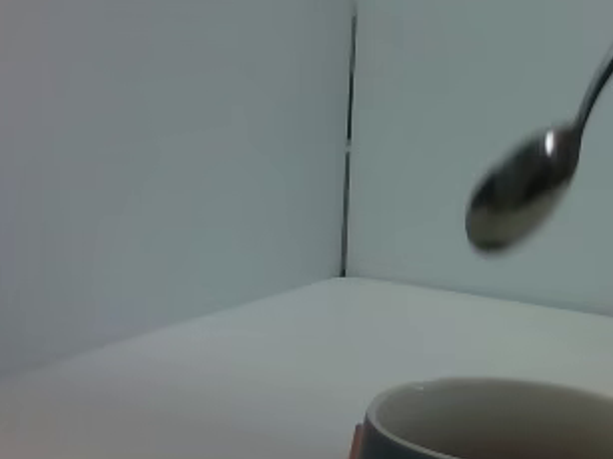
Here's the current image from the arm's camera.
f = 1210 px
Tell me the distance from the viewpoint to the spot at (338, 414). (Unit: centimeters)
60 cm.
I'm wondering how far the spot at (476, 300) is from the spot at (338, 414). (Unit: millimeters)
287 mm.
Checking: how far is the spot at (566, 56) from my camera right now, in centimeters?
82 cm.
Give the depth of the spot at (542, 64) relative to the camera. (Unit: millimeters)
831 mm.
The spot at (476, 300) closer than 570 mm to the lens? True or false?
False.
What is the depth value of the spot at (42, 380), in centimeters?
64 cm.
